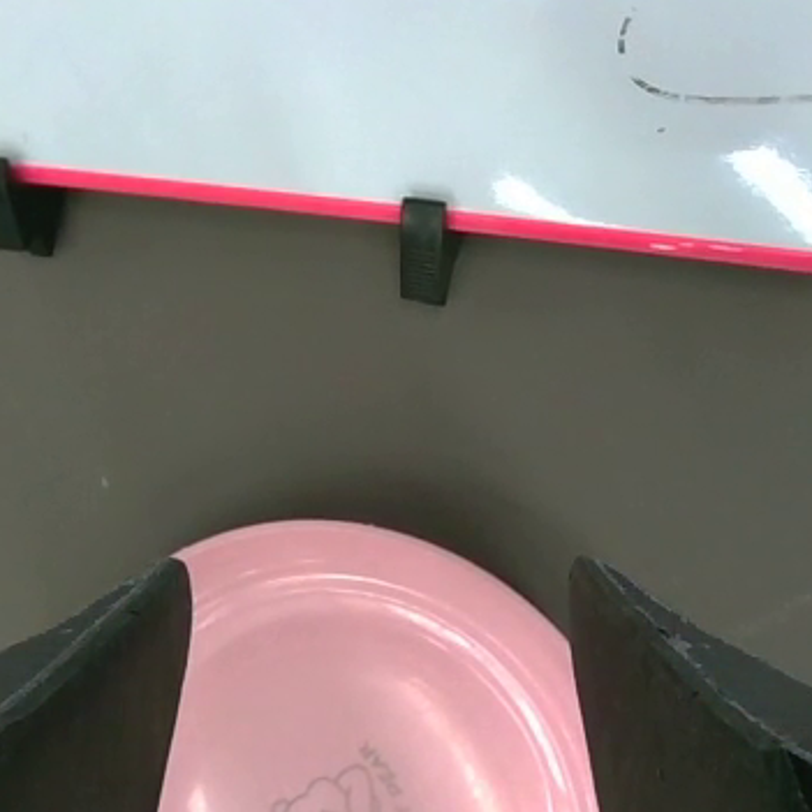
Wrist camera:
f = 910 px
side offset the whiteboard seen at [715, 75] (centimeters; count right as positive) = 8.3
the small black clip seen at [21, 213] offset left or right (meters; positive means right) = -0.121
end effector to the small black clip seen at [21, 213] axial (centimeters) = 17.2
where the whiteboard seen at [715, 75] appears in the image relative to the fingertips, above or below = above
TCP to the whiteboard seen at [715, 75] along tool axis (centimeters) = 13.7
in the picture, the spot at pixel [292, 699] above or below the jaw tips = below
